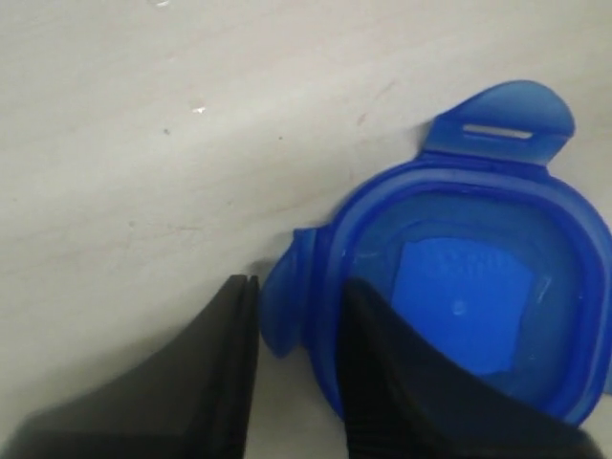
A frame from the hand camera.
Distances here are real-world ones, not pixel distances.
**Question:** what is distance between the point at column 530, row 38 and the point at column 427, row 194
**Answer:** 1.9 inches.

**Question:** Does the point at column 583, row 211 fall at a range of less than 2 inches from the camera? Write 1 for yes and 0 for no.
**Answer:** 0

**Question:** So which is further, the point at column 354, row 79 or the point at column 233, row 435?
**Answer:** The point at column 354, row 79.

**Question:** Next, the distance between the point at column 233, row 435 and the point at column 309, row 360.
**Answer:** 1.8 inches.

**Question:** I'm wondering how far the point at column 354, row 79 is from the point at column 583, row 211.
**Answer:** 2.7 inches.

**Question:** What distance separates the point at column 309, row 360 from the camera?
**Answer:** 5.2 inches.

**Question:** Work out how far the point at column 427, row 194 is from the camera's viewpoint.
**Answer:** 4.9 inches.

